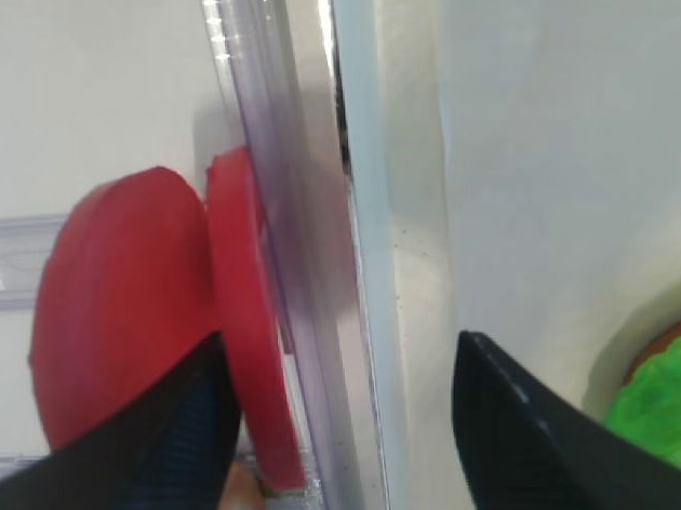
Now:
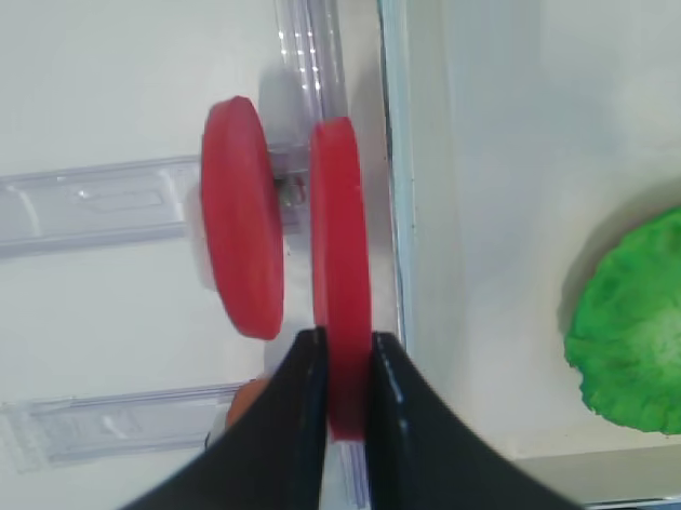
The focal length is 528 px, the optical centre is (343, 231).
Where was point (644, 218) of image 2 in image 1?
out of view
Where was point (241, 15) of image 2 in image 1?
[163, 35]
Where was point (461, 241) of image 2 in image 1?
[461, 315]
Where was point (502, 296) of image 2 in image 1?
hidden
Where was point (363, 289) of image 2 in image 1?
moved
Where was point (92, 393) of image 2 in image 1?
[41, 447]
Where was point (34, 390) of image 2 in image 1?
out of view
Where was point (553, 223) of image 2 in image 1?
[584, 301]
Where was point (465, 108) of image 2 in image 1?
[468, 159]
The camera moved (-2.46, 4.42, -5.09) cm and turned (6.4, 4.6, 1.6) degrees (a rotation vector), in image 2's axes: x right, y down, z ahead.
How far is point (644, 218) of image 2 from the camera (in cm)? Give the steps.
Same point in image 1: out of view, so can't triangulate
Depth by eye ≈ 22.8 cm
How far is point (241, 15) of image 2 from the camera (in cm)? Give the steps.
Same point in image 1: (163, 35)
Lens distortion: small
With the camera's turn undone = (163, 35) rotated by (-6.4, -4.6, -1.6) degrees = (117, 100)
Parallax in x = 117 − 241 = -124 px
Pixels from centre = 117 − 343 = -226 px
Depth = (focal length × move right − pixels from centre × move ahead) ÷ parallax = (528 × (-2.46) − (-226) × (-5.09)) ÷ (-124) = (-1298.88 − 1150.34) ÷ (-124) = -2449.22 ÷ (-124) = 19.8 cm
